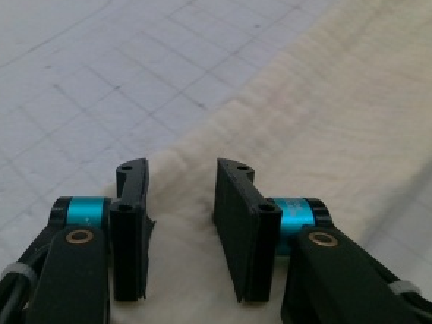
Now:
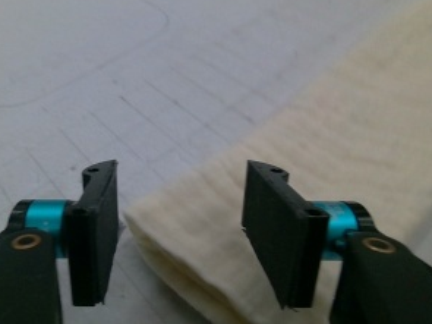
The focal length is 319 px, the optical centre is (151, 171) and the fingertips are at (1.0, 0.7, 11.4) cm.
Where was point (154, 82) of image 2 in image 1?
[94, 65]
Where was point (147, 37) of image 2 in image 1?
[89, 11]
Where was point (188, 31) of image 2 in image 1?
[136, 3]
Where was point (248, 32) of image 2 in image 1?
[204, 3]
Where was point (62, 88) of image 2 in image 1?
out of view
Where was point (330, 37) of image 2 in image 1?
[295, 7]
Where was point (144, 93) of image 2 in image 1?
[81, 78]
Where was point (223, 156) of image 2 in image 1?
[169, 150]
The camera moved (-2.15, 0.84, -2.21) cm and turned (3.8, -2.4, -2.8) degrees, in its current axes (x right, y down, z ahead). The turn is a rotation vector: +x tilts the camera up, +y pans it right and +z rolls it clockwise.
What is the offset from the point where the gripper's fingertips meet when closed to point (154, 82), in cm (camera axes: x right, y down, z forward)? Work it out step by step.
Same point in image 1: (94, 65)
Lens distortion: small
With the camera's turn undone = (94, 65) rotated by (-3.8, 2.4, 2.8) degrees = (113, 86)
Parallax in x = 113 - 154 = -41 px
Pixels from centre = 113 - 151 = -38 px
Depth = (focal length * move right - pixels from centre * move ahead) / parallax = (319 * (-2.15) - (-38) * (-2.21)) / (-41) = (-685.85 - 83.98) / (-41) = -769.83 / (-41) = 18.8 cm
Right of the camera = (x - centre x) * depth / focal length = (154 - 151) * 18.8 / 319 = 0.2 cm
Down from the camera = (y - centre y) * depth / focal length = (82 - 171) * 18.8 / 319 = -5.2 cm
From the fingertips = (right, down, depth) - fingertips = (0.2, -5.2, 18.8) - (1.0, 0.7, 11.4) = (-0.8, -5.9, 7.4) cm
Between the fingers? no
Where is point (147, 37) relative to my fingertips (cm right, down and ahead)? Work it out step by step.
Same point in image 1: (89, 11)
Lens distortion: small
With the camera's turn undone = (89, 11) rotated by (-3.8, 2.4, 2.8) degrees = (111, 35)
Parallax in x = 111 - 147 = -36 px
Pixels from centre = 111 - 151 = -40 px
Depth = (focal length * move right - pixels from centre * move ahead) / parallax = (319 * (-2.15) - (-40) * (-2.21)) / (-36) = (-685.85 - 88.4) / (-36) = -774.25 / (-36) = 21.5 cm
Right of the camera = (x - centre x) * depth / focal length = (147 - 151) * 21.5 / 319 = -0.3 cm
Down from the camera = (y - centre y) * depth / focal length = (37 - 171) * 21.5 / 319 = -9.0 cm
From the fingertips = (right, down, depth) - fingertips = (-0.3, -9.0, 21.5) - (1.0, 0.7, 11.4) = (-1.3, -9.7, 10.1) cm
Between the fingers? no
